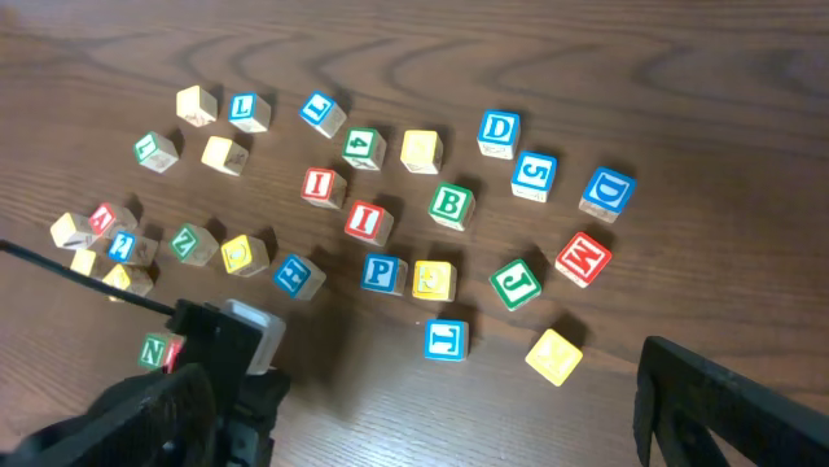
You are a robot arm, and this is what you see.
Input: Coming at the block located at (612,187) from the side nearest the gripper: is that from the right or left in the image?
[A] left
[B] right
Output: [A]
Input: Were the block located at (612,187) dragged directly toward the gripper, would it drift left or right in this view?
[A] left
[B] right
Output: [A]
